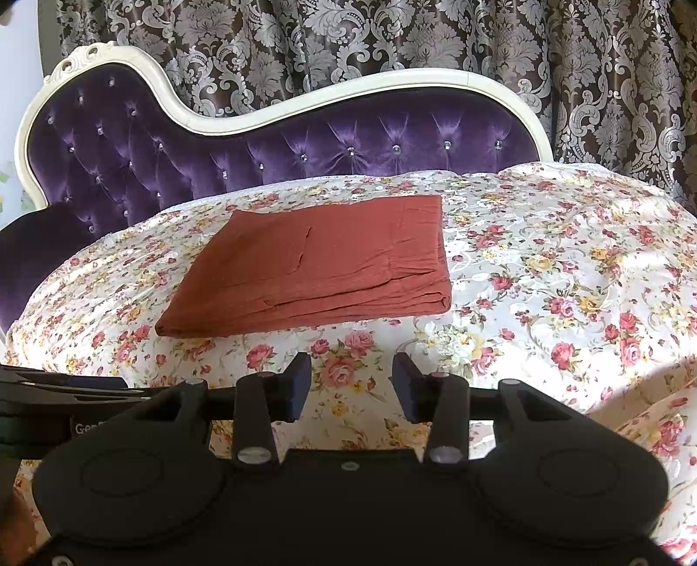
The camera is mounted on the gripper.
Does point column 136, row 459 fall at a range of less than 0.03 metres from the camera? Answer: no
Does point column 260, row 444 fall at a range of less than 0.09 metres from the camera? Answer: yes
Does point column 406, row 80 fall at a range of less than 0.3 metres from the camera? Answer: no
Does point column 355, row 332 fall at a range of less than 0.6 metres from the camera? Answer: yes
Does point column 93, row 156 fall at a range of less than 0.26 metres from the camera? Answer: no
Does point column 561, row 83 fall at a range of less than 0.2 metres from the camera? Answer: no
